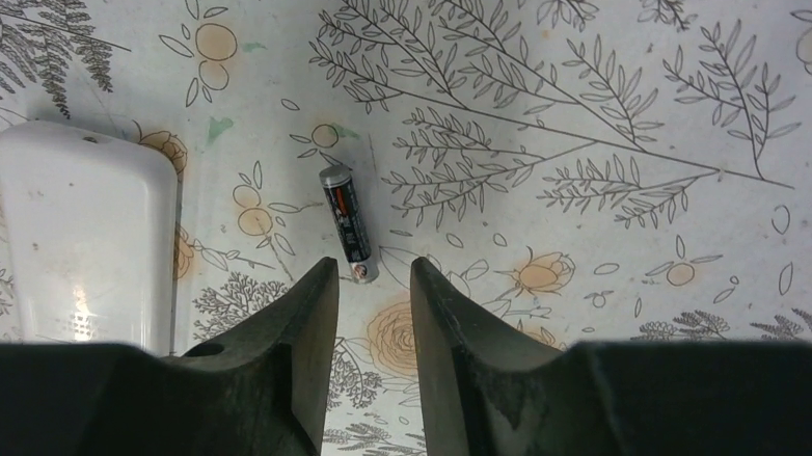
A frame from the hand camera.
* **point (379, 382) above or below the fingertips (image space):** below
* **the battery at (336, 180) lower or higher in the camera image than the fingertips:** higher
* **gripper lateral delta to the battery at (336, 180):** 1 centimeter to the left
